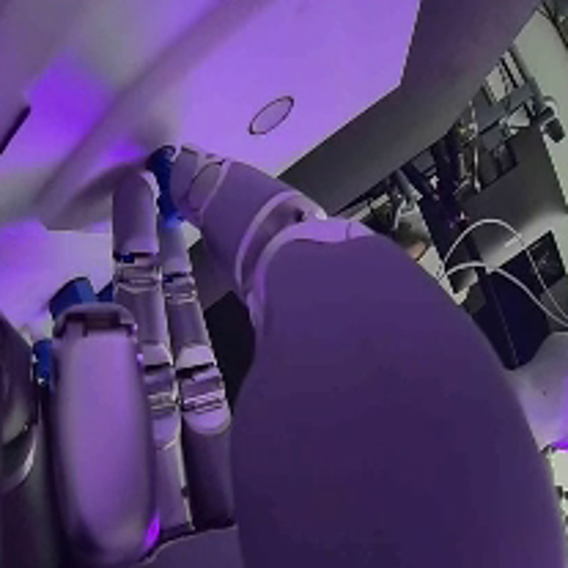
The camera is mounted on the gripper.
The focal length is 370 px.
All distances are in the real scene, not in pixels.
The distance from point (536, 108) to point (45, 168) is 1.587 meters.
Looking through the camera, point (163, 160) is about 0.123 meters away.
The distance of point (300, 48) from point (267, 45) is about 0.021 meters.
Measured from the camera, the closer of point (536, 108) and point (495, 242) is point (536, 108).
The distance between the lens and point (267, 45) is 0.111 meters.
Depth comparison of point (300, 48) and point (245, 45): the farther is point (300, 48).
The camera sees point (45, 168) at a depth of 0.096 meters.
